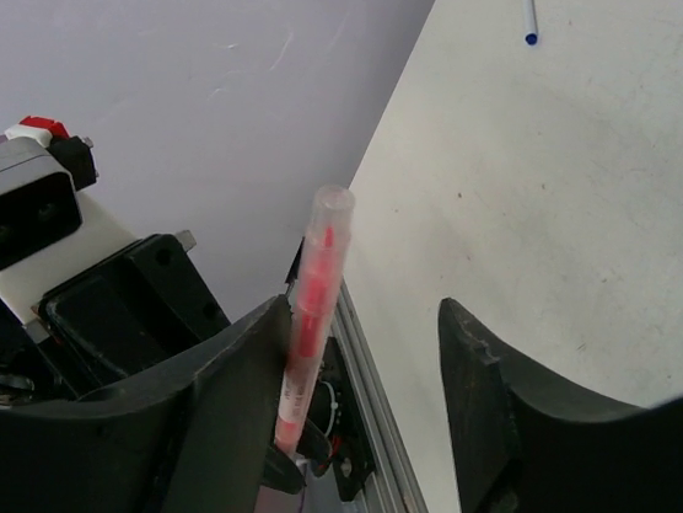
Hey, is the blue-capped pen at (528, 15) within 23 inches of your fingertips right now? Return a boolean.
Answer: true
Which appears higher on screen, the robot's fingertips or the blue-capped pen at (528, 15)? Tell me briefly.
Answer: In the photo, the blue-capped pen at (528, 15) appears higher than the robot's fingertips.
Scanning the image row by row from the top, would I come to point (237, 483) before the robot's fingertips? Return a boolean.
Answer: False.
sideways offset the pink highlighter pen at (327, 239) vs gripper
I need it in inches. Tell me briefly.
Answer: Roughly 0.3 inches left.
